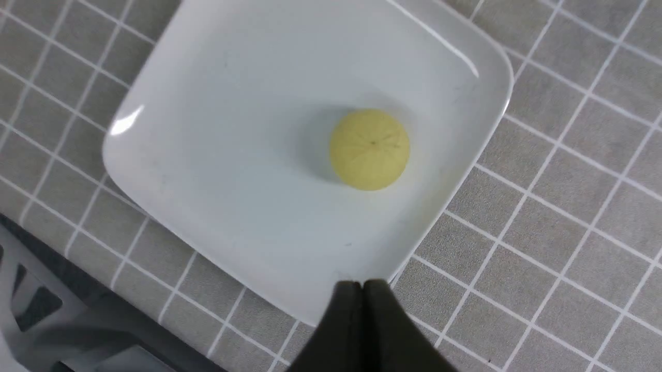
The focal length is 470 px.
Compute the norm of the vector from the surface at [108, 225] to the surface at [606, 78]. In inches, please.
Approximately 15.7 inches.
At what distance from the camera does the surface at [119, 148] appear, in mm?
The camera is 362 millimeters from the surface at [119, 148].
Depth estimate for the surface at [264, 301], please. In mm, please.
Maybe 369 millimeters.
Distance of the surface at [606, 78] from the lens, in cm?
I'd estimate 33.1 centimeters.
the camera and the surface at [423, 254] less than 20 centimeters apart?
no
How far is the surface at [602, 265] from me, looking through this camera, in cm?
Somewhere near 33.2 centimeters.
